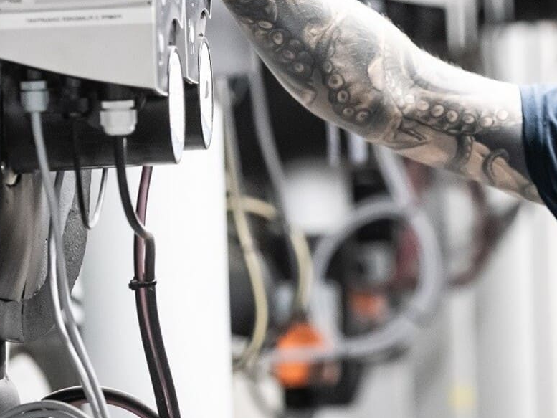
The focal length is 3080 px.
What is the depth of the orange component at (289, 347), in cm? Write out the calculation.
Opposite edges: (308, 321), (285, 388)
Physical size ~ 9.4 cm
Apparent size = sqrt((308 - 285)**2 + (388 - 321)**2) = 71 px
Depth = focal length * physical size / apparent size = 3080 * 9.4 / 71 = 407.8 cm
